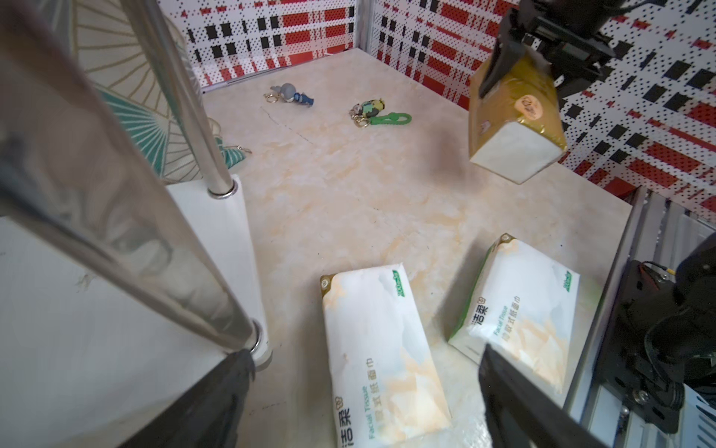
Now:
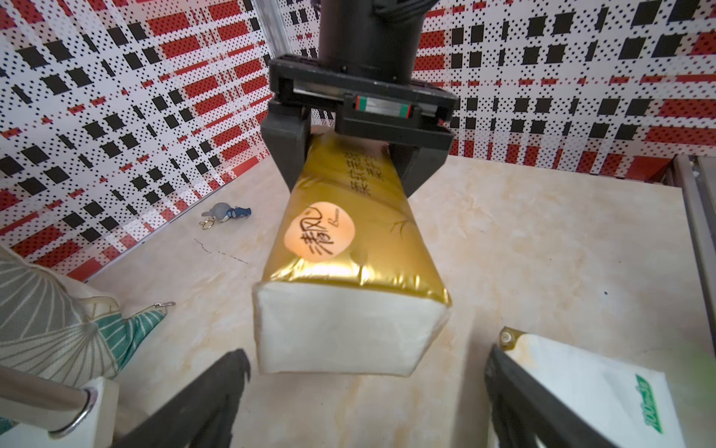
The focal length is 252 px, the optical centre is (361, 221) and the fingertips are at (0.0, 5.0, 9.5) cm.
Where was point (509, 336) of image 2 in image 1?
[507, 237]
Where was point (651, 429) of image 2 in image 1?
[564, 289]
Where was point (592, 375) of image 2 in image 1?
[545, 264]
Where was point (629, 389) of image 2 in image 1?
[561, 274]
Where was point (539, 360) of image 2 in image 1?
[520, 251]
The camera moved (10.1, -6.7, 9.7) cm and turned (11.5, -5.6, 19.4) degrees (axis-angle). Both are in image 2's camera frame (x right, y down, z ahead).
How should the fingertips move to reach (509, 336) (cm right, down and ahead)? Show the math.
In image 1: (507, 237)
Lens distortion: small
Corrected for the turn = (507, 237) rotated by (-11.5, 5.6, -19.4) degrees = (549, 232)
Disparity in y = 232 − 336 = -104 px
Pixels from centre = 232 − 221 = 11 px
Depth = (focal length × move down − pixels from centre × move ahead) ÷ disparity = (252 × (-6.7) − 11 × 9.7) ÷ (-104) = (-1688.4 − 106.7) ÷ (-104) = -1795.1 ÷ (-104) = 17.3 cm
Right of the camera ≈ 10.2 cm
Down from the camera ≈ 7.4 cm
From the fingertips = (right, down, depth) − fingertips = (10.2, 7.4, 17.3) − (0.0, 5.0, 9.5) = (10.2, 2.4, 7.8) cm
Is that point where the fingertips would close? no
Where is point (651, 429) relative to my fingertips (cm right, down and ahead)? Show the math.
In image 1: (564, 289)
Lens distortion: small
Corrected for the turn = (564, 289) rotated by (-11.5, 5.6, -19.4) degrees = (643, 266)
Disparity in y = 266 − 429 = -163 px
Pixels from centre = 266 − 221 = 45 px
Depth = (focal length × move down − pixels from centre × move ahead) ÷ disparity = (252 × (-6.7) − 45 × 9.7) ÷ (-163) = (-1688.4 − 436.5) ÷ (-163) = -2124.9 ÷ (-163) = 13.0 cm
Right of the camera ≈ 15.0 cm
Down from the camera ≈ 10.1 cm
From the fingertips = (right, down, depth) − fingertips = (15.0, 10.1, 13.0) − (0.0, 5.0, 9.5) = (15.0, 5.1, 3.5) cm
Is that point where the fingertips would close? no
